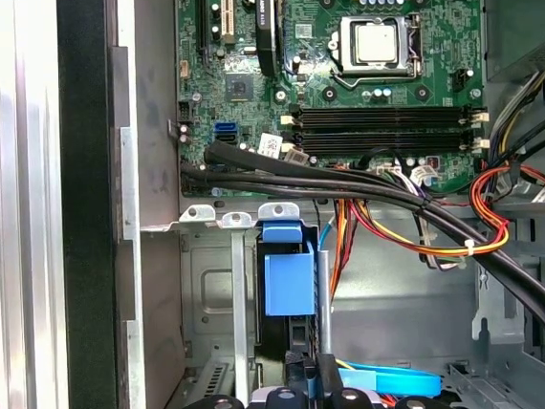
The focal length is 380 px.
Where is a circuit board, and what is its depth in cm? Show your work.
Position in the image: (225, 88)
Edges: (180, 75), (482, 75)
Span in pixels = 482 - 180 = 302 px
Actual span ≈ 24.3 cm
Distance from the camera = focal length · actual span / span in pixels = 380 · 24.3 / 302 = 30.6 cm
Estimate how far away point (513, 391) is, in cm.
27.6
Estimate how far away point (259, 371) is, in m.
0.161
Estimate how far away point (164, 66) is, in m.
0.267
